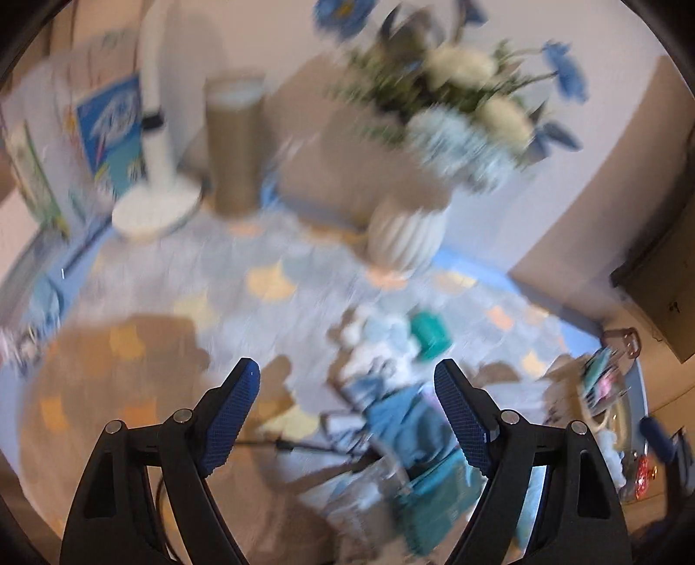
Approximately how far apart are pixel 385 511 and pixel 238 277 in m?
0.281

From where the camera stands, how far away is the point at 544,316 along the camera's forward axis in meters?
0.392

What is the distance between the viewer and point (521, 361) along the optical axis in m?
0.317

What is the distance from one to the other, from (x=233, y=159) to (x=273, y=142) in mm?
84

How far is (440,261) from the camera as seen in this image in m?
0.397

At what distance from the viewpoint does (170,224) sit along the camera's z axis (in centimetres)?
29.8

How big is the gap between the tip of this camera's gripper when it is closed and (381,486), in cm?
12.6

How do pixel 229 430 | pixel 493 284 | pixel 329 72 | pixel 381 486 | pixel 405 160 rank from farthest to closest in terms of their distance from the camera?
pixel 493 284
pixel 405 160
pixel 329 72
pixel 381 486
pixel 229 430

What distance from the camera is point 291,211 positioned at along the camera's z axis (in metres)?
0.385

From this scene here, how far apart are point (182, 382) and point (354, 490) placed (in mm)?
187

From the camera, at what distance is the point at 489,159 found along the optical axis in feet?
0.606

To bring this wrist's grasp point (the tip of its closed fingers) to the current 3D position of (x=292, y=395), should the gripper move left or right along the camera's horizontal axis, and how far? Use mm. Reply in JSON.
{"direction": "left", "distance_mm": 50}

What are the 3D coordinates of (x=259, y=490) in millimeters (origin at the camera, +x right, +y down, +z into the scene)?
(-76, 180, 182)

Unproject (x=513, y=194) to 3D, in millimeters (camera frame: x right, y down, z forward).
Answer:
(241, -136, 308)

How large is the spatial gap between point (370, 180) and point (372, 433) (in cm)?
31.5

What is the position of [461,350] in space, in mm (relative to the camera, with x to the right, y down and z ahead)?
(147, 77, 307)

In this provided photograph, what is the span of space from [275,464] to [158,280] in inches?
9.56

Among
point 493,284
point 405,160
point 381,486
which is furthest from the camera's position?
point 493,284

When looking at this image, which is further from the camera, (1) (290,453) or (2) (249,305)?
(2) (249,305)

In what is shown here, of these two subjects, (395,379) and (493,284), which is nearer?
(395,379)

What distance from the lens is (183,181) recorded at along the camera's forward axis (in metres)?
0.354

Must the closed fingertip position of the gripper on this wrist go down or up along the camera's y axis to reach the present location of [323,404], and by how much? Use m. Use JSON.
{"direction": "down", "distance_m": 0.076}

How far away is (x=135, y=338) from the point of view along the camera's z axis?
223mm

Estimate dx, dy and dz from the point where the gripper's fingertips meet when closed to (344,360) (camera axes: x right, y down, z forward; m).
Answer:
(0.000, 0.038, 0.141)

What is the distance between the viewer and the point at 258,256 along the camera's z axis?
1.017 feet

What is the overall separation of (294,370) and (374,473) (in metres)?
0.127
